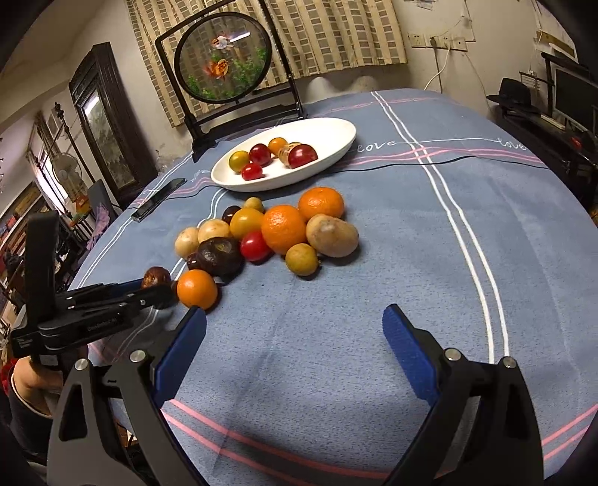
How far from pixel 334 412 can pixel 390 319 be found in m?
0.06

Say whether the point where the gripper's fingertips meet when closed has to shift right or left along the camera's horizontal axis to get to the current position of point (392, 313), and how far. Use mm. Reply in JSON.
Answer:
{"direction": "right", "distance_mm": 45}

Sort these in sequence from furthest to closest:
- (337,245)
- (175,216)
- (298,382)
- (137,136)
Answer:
(137,136)
(175,216)
(337,245)
(298,382)

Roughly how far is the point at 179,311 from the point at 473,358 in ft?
0.81

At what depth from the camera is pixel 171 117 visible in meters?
1.18

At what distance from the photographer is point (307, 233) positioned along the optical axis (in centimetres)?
18.7

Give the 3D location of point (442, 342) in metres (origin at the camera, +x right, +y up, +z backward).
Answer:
(0.091, -0.061, -0.112)

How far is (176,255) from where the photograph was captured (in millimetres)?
277

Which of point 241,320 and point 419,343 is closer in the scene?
point 419,343

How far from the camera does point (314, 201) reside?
0.21 meters

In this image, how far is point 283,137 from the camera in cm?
44.4

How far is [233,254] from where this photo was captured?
209 mm

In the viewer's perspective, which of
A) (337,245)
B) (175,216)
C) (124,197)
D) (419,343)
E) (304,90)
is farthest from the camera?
(124,197)

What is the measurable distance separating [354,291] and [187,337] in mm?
121

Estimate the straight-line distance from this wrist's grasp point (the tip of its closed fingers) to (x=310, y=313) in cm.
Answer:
3.9

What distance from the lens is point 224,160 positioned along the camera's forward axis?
41.1 cm

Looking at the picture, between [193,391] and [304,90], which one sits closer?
[193,391]

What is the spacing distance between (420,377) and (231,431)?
11.1 cm

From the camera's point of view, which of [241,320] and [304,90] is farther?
[304,90]

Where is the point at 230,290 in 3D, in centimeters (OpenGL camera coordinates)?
(-6.0, -4.2, -20.2)

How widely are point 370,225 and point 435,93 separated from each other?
0.64 metres

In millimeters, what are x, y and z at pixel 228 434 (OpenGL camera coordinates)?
(-41, -115, -99)

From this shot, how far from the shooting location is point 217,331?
17.3 centimetres

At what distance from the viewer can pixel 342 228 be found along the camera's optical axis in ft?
0.56

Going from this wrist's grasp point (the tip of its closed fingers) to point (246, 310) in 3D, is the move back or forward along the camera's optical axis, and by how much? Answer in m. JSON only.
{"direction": "forward", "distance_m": 0.051}

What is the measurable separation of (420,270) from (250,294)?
140 millimetres

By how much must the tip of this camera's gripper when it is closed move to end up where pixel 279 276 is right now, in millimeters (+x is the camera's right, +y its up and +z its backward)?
(-16, 9, -69)
